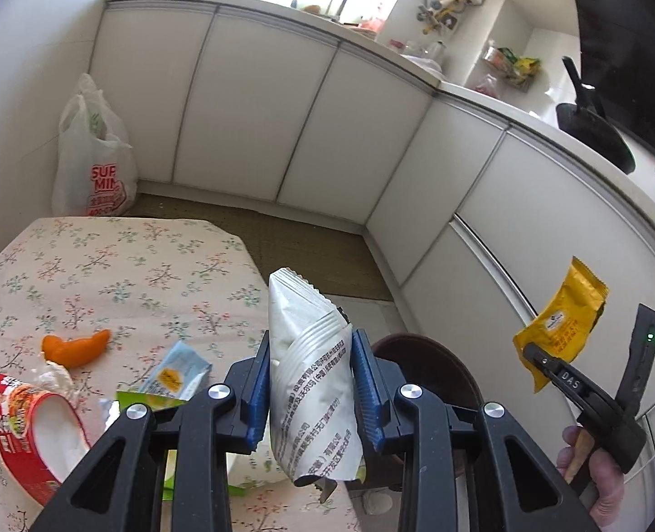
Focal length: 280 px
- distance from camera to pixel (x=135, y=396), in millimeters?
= 190
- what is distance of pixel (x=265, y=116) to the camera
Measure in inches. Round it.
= 32
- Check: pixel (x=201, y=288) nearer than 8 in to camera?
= no
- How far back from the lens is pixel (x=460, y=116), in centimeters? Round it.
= 75
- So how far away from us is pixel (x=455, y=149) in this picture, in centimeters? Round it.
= 77
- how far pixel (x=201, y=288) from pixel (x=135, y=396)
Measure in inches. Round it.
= 9
